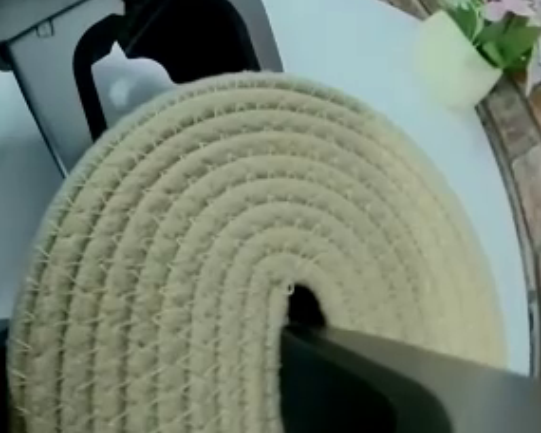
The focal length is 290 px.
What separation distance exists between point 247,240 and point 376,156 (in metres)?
0.061

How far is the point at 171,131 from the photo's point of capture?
0.084 meters

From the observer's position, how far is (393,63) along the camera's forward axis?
36.5cm

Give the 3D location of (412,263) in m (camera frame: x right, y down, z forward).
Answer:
(0.052, 0.017, 0.108)

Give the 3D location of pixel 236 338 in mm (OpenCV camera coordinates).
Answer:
(-8, 36, 83)

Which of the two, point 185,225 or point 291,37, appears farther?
point 291,37

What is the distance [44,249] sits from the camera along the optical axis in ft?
0.187

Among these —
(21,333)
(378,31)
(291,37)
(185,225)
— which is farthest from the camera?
(378,31)

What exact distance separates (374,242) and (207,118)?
0.072 meters

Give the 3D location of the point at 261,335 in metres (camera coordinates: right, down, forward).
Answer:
(-0.001, 0.036, 0.087)

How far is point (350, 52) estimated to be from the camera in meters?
0.329

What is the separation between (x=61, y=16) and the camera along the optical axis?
0.219 feet

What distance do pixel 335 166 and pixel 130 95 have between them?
16.9cm

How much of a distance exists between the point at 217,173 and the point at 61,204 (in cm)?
4.9

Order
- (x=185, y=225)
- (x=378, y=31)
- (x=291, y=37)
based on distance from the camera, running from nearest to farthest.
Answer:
(x=185, y=225), (x=291, y=37), (x=378, y=31)

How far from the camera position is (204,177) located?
0.088 m

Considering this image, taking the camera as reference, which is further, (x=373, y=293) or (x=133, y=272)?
(x=373, y=293)

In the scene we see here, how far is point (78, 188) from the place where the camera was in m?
0.065

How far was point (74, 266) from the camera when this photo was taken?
0.060 m

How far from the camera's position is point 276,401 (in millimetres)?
85

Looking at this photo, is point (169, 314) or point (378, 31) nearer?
point (169, 314)

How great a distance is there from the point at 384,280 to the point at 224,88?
8.5 cm

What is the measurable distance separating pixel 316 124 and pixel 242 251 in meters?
0.055
